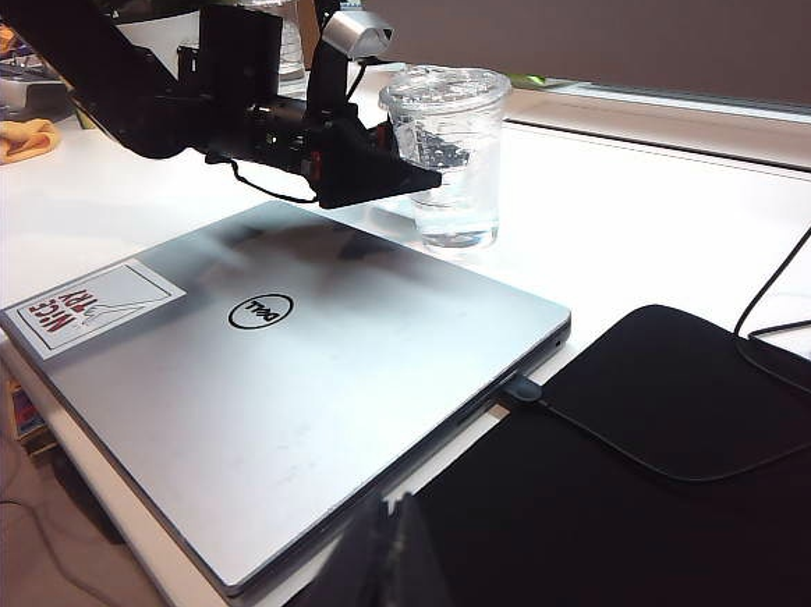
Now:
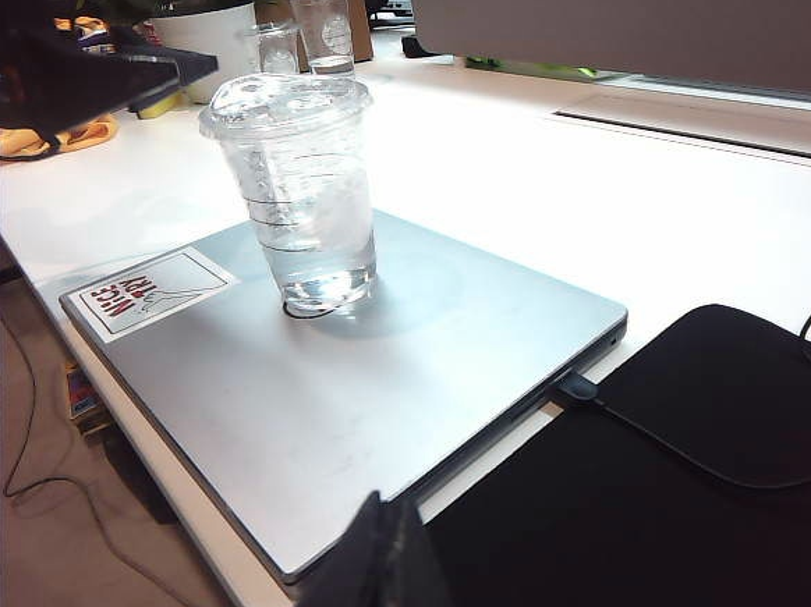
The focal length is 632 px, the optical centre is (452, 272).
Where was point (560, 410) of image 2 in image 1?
[506, 411]
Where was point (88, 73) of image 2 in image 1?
moved
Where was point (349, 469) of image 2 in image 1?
[294, 479]
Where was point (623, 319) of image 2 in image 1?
[567, 321]
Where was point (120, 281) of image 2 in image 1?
[60, 296]
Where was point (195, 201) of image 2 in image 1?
[140, 212]
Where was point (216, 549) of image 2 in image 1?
[159, 565]
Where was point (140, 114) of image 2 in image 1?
[83, 124]
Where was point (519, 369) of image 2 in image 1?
[464, 373]
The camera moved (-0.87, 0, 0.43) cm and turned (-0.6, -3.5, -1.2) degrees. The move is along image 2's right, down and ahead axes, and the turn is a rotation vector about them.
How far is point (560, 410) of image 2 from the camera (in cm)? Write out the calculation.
Same point in image 1: (506, 411)
Lens distortion: small
With the camera's turn undone = (506, 411) rotated by (0.6, 3.5, 1.2) degrees = (542, 407)
Parallax in x = 542 - 560 = -18 px
Pixels from centre = 542 - 452 = 90 px
Depth = (focal length * move right - pixels from centre * move ahead) / parallax = (632 * (-0.87) - 90 * 0.43) / (-18) = (-549.84 - 38.7) / (-18) = -588.54 / (-18) = 32.7 cm
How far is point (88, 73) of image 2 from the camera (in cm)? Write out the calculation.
Same point in image 1: it moved, so can't triangulate
Depth ~ 38.1 cm
